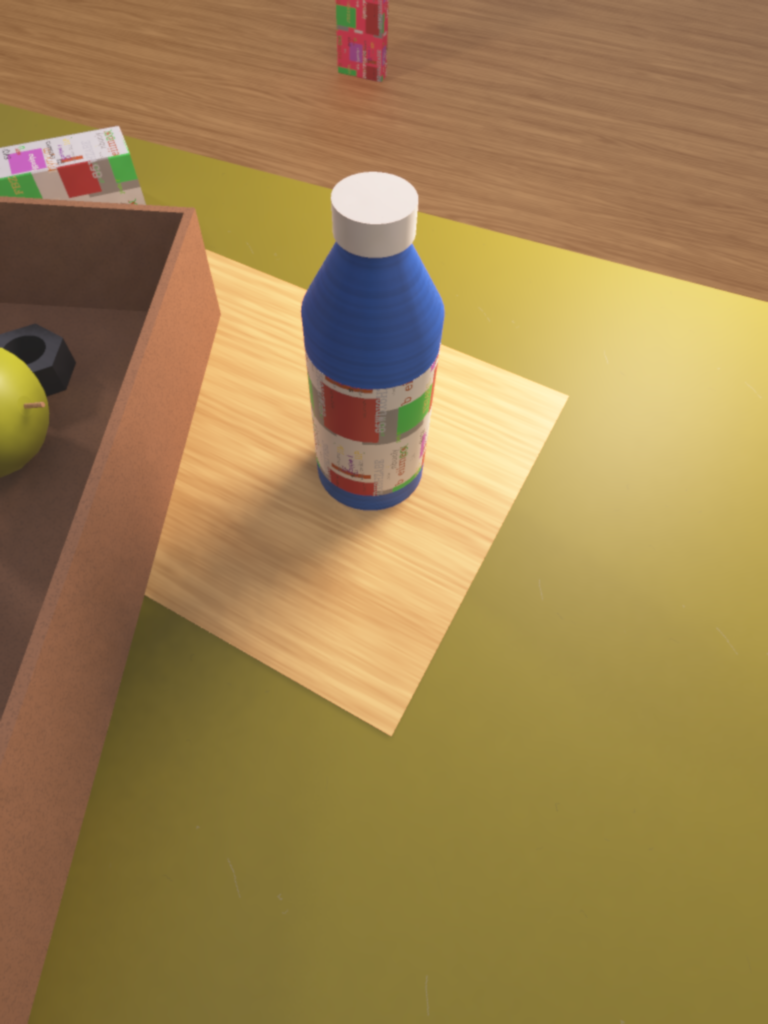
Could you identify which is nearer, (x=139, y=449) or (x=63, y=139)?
(x=139, y=449)

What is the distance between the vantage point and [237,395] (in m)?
0.378

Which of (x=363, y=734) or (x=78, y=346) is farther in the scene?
(x=78, y=346)

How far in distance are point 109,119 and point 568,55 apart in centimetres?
177.8

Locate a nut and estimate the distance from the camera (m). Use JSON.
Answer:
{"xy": [50, 364], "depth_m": 0.355}

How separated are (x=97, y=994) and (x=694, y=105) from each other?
9.753ft

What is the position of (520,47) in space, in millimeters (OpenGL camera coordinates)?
(549, 1869, -2535)

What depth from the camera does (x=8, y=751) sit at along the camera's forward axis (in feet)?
0.663

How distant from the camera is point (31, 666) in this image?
215mm

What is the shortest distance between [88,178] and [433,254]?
0.241m

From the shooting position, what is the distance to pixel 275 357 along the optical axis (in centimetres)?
39.5

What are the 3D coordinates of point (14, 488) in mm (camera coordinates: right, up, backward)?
(-197, 13, -336)

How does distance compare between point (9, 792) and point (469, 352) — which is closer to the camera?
point (9, 792)

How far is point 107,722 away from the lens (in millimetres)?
276

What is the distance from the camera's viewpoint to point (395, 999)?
231 mm

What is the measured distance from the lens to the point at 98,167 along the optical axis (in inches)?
16.73

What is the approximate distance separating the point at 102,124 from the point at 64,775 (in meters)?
2.532

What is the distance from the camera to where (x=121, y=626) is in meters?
0.285
